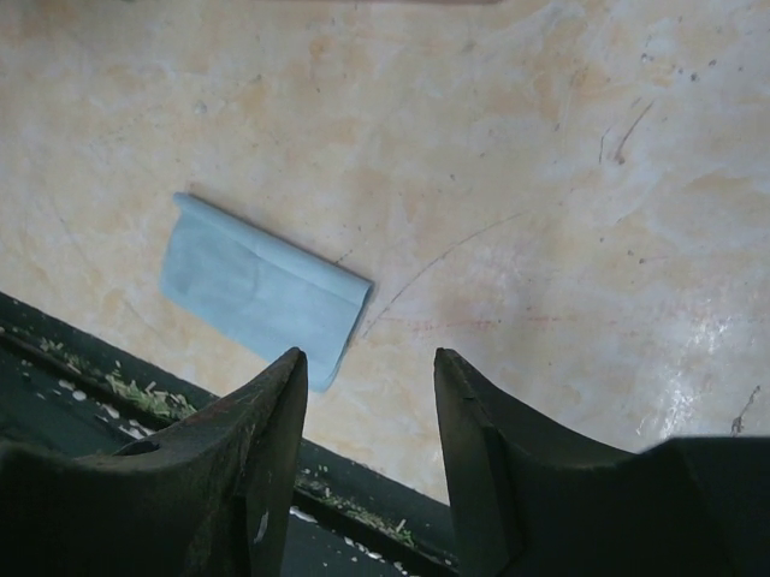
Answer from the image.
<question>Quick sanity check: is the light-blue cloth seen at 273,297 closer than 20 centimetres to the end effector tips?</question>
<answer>yes</answer>
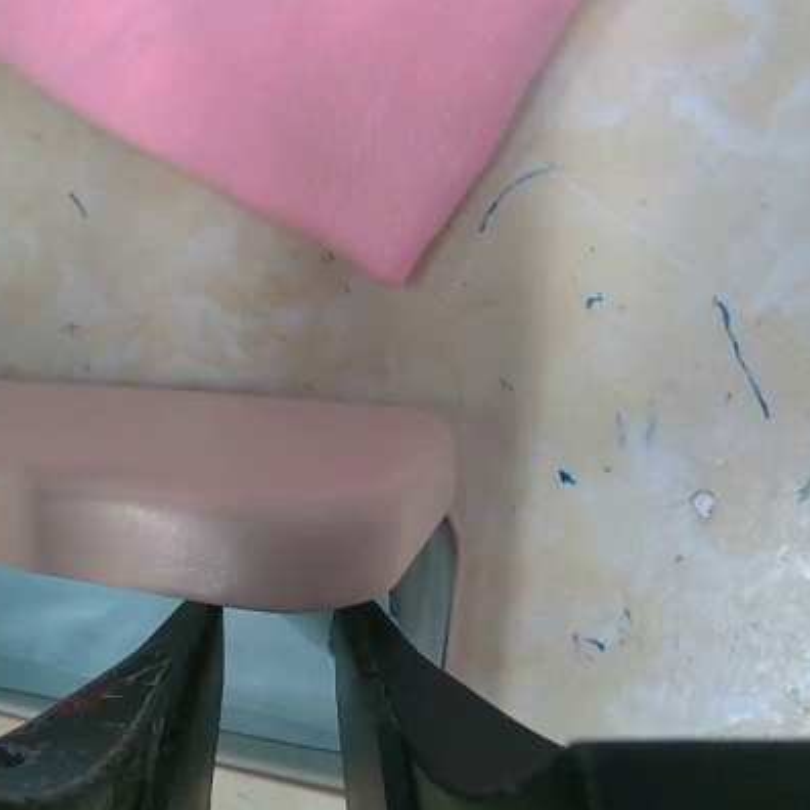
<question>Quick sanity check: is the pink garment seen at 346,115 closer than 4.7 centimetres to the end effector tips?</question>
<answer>no</answer>
